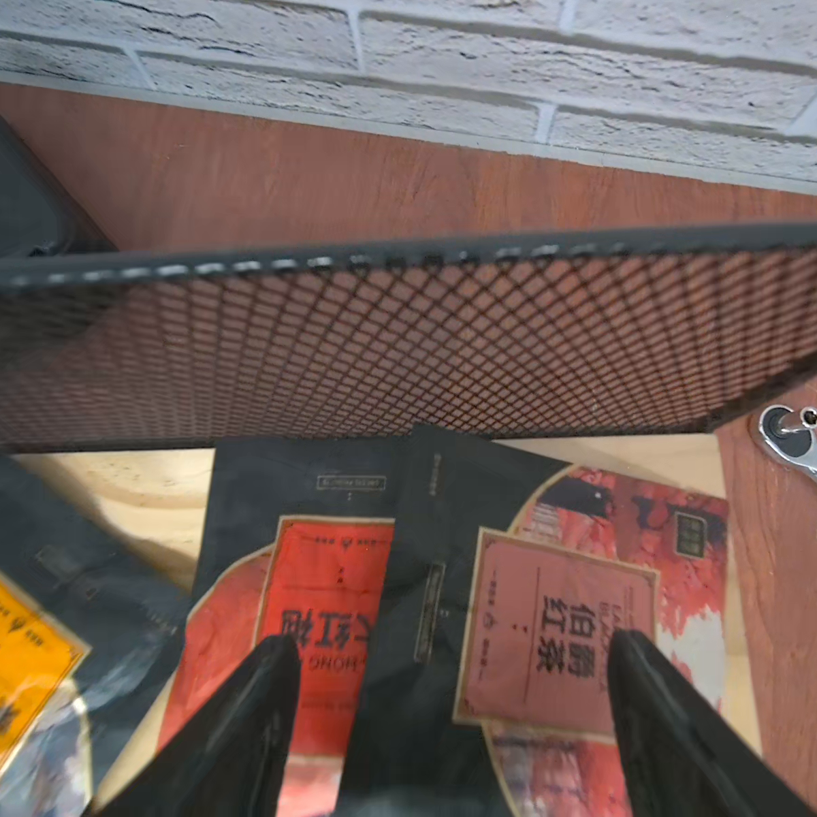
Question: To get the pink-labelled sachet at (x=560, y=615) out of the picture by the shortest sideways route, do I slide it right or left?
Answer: right

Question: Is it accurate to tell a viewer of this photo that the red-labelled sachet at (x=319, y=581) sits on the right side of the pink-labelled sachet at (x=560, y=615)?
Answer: no

